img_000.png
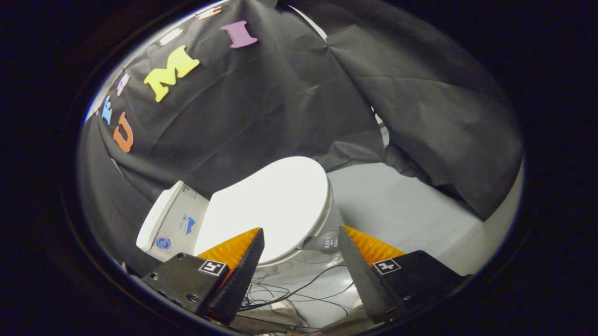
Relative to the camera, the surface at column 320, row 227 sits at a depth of 245 mm.
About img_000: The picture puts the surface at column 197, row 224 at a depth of 413 mm.
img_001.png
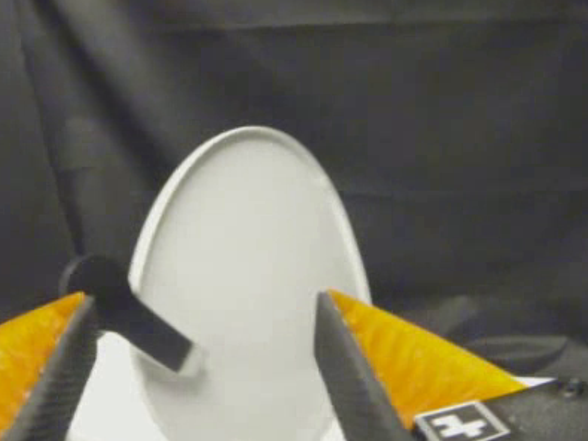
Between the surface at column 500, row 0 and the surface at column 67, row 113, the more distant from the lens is the surface at column 67, row 113.
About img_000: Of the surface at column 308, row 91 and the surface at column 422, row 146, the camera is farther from the surface at column 308, row 91.
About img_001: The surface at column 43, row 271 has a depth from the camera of 1294 mm.
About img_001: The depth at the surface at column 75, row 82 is 1186 mm.
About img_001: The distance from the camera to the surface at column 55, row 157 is 1262 mm.
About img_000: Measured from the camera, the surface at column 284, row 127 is 909 mm away.
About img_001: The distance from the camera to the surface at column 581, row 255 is 964 mm.
